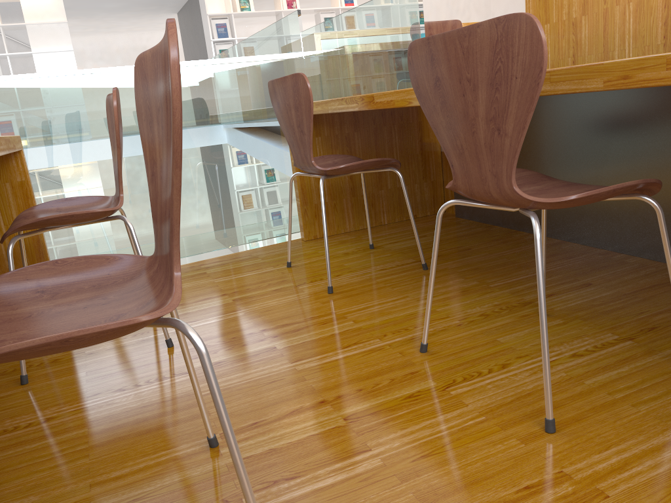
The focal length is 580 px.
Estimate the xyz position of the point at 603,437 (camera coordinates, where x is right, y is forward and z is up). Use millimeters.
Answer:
(449, 973, -311)

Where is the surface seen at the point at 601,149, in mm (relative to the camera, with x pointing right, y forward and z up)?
(883, 1925, 340)

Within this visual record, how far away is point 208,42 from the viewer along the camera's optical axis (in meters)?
8.06

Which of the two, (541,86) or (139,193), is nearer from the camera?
(541,86)

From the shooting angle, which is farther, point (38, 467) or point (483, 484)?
point (38, 467)

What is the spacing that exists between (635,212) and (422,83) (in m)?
1.07

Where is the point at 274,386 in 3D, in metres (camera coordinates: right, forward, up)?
(-0.13, 1.29, -0.30)

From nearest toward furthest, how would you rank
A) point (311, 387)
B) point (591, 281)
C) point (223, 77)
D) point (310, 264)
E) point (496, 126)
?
1. point (496, 126)
2. point (311, 387)
3. point (591, 281)
4. point (310, 264)
5. point (223, 77)

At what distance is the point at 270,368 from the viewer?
138 cm

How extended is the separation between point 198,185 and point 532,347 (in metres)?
1.58

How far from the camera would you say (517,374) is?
1.21m

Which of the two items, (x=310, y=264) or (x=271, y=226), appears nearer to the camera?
(x=310, y=264)

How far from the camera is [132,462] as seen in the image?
1.06 metres

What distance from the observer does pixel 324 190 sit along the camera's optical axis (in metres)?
2.64

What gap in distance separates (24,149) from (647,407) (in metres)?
2.10

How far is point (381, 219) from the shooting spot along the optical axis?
2782 millimetres

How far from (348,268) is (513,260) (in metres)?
0.58

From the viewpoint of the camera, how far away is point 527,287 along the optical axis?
1718mm

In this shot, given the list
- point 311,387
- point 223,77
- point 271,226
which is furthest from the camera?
point 271,226

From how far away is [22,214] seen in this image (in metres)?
1.69

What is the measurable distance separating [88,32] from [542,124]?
34.4 feet

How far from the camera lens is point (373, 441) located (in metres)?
1.04

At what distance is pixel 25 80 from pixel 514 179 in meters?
1.84
